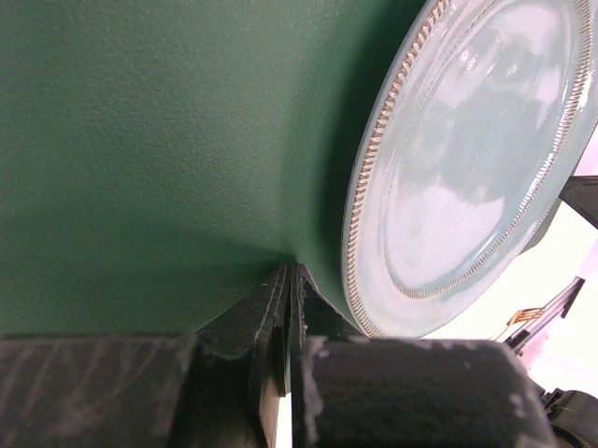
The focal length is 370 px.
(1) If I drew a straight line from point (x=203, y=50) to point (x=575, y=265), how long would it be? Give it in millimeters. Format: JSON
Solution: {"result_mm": 666}
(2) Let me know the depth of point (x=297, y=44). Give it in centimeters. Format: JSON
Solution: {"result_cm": 10.9}
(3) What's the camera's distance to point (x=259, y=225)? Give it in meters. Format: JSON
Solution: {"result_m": 0.132}
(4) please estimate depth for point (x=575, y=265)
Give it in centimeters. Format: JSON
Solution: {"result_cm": 56.9}
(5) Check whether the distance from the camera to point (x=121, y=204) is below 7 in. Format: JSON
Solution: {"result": true}
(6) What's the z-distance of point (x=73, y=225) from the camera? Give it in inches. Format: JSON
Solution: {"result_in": 3.7}
